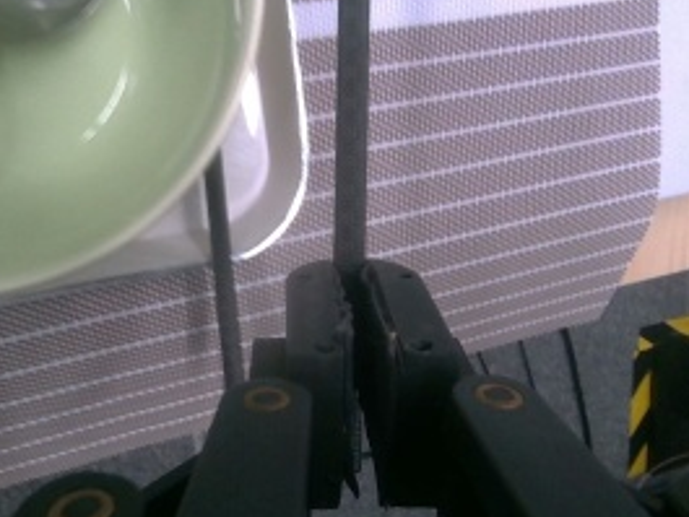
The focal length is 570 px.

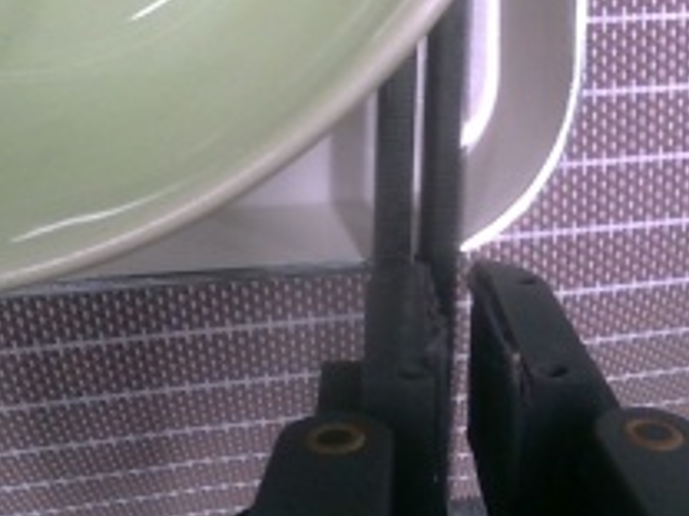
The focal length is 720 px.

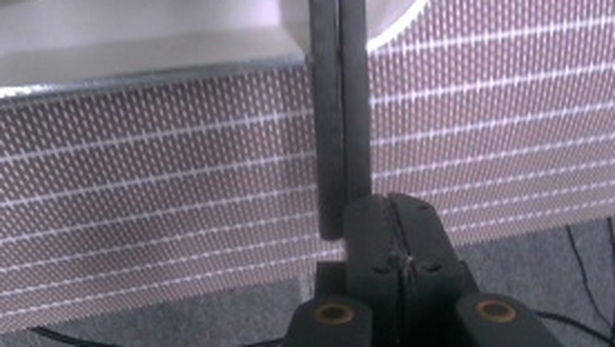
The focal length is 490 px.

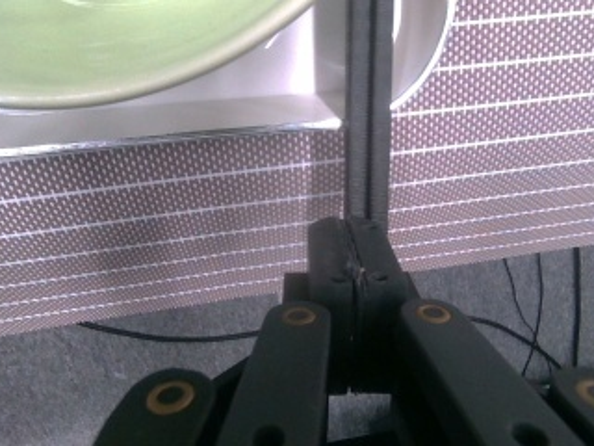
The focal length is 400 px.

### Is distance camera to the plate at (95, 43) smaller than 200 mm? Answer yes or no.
Yes

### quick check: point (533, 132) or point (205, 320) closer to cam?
Point (533, 132)

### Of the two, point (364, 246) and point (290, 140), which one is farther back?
Point (290, 140)

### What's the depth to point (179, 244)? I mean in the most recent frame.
149 mm

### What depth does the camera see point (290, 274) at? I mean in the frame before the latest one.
182 mm

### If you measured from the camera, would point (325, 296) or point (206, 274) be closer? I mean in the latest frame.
Point (325, 296)

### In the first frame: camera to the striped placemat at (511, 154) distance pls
218 mm

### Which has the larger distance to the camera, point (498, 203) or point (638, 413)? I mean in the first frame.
Point (638, 413)

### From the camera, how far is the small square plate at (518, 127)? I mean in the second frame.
120 mm

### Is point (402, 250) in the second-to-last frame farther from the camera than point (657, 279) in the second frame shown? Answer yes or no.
No

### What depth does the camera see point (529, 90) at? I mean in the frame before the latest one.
138 mm

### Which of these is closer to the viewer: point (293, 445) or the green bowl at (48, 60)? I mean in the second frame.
Point (293, 445)

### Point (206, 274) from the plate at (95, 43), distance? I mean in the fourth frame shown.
107 mm

